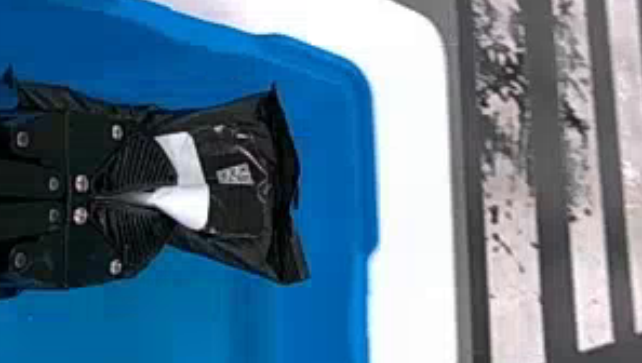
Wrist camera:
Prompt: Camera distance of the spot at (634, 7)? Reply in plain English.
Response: The spot at (634, 7) sits 325.1 centimetres from the camera.

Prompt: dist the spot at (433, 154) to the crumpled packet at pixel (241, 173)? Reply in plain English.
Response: From the spot at (433, 154) to the crumpled packet at pixel (241, 173) it is 31.3 centimetres.

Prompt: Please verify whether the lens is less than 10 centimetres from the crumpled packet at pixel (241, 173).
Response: No.

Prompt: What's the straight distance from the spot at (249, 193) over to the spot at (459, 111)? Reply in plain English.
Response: The spot at (249, 193) and the spot at (459, 111) are 173.4 centimetres apart.

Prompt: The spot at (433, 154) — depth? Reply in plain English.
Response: The camera is separated from the spot at (433, 154) by 45.4 centimetres.

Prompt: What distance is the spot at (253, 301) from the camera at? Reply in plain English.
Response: The spot at (253, 301) appears at a camera distance of 31.2 centimetres.

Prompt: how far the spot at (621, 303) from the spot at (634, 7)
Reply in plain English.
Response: Straight-line distance, the spot at (621, 303) to the spot at (634, 7): 206.7 centimetres.

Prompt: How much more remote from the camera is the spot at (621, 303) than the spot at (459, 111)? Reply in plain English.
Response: The distance from the camera to the spot at (621, 303) exceeds that to the spot at (459, 111) by 75.7 centimetres.

